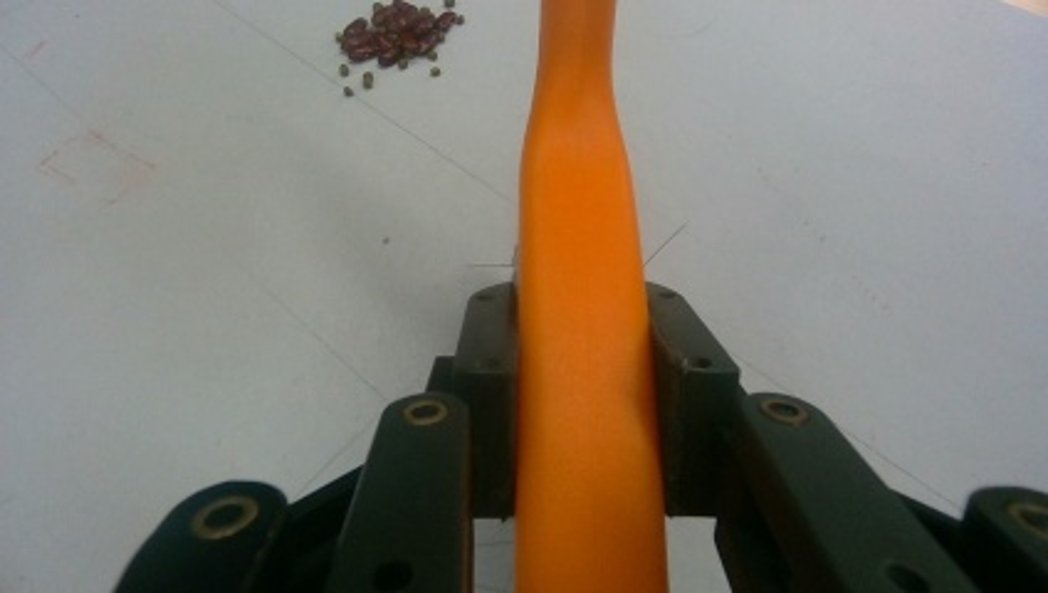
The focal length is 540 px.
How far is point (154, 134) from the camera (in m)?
0.237
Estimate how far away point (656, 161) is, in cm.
23.8
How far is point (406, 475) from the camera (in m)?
0.059
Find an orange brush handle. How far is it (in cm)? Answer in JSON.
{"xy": [591, 525], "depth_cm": 7.4}
